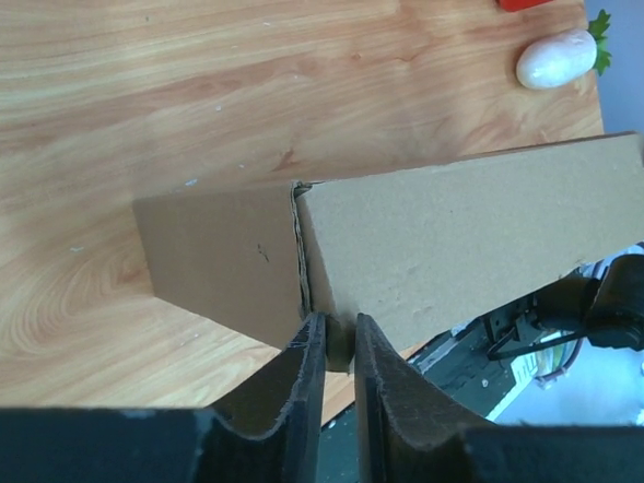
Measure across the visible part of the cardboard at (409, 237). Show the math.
Real size ≈ 6.0 cm
Endpoints: (401, 170), (423, 339)
Size in the image = √((423 − 401)² + (339 − 170)²) = 170 px
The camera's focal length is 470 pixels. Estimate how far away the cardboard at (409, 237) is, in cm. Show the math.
Depth = focal length × real size ÷ size in the image = 470 × 6.0 ÷ 170 = 16.6 cm
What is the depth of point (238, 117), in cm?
32.3
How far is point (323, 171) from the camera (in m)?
0.368
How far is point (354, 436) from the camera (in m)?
0.396
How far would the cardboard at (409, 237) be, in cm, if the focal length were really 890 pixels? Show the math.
Depth = focal length × real size ÷ size in the image = 890 × 6.0 ÷ 170 = 31.4 cm
